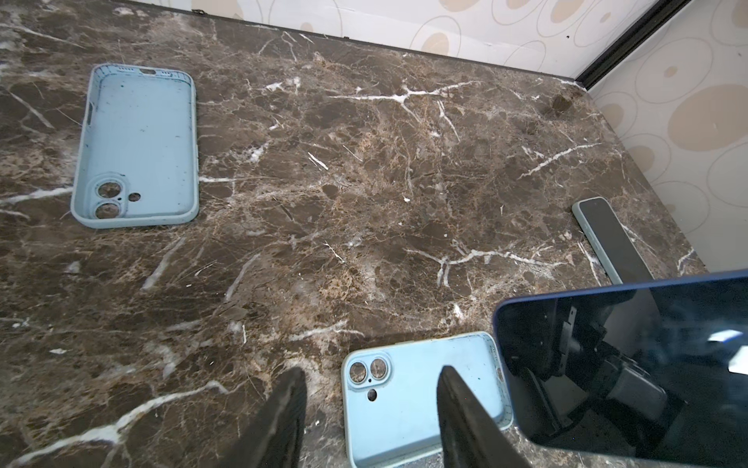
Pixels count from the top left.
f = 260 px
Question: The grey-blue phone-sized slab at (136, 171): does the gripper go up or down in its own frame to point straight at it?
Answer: Move up.

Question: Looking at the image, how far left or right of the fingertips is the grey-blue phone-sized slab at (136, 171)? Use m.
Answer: Estimate: 0.186 meters left.

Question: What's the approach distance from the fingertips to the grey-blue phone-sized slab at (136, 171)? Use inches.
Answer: 5.9 inches from the fingertips.

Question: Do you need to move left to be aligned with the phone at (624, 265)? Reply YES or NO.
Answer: NO

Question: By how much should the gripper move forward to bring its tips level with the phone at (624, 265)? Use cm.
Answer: The phone at (624, 265) is 23.5 centimeters ahead.

